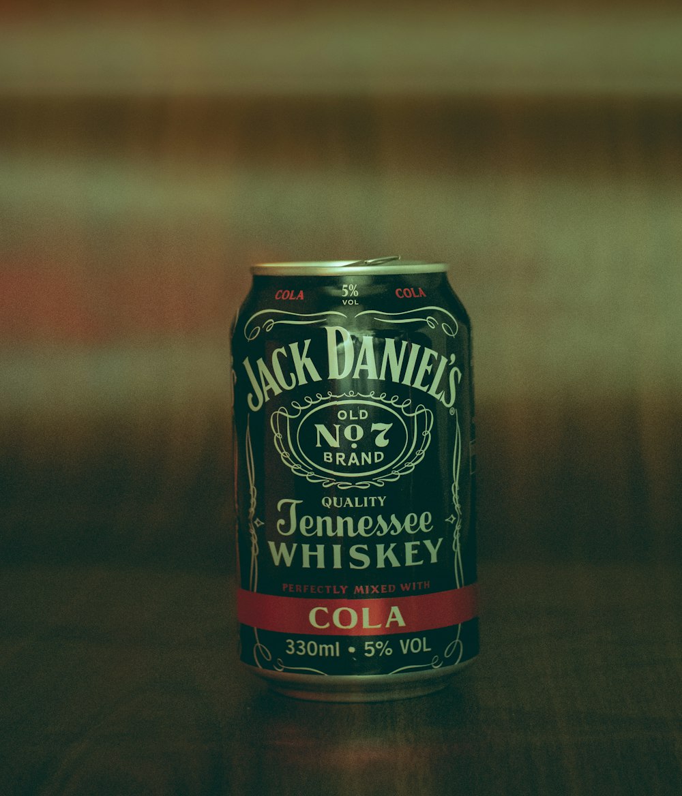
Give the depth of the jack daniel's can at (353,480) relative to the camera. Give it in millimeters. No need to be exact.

That's 486 millimetres.

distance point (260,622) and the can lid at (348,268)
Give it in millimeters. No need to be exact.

roughly 99 millimetres

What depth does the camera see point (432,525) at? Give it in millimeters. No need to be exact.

495 millimetres from the camera.

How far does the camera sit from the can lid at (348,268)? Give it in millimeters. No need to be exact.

Close to 491 millimetres.

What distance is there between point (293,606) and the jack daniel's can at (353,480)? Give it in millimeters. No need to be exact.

Around 38 millimetres, point to point.

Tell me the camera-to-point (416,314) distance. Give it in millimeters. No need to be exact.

The camera is 493 millimetres from point (416,314).

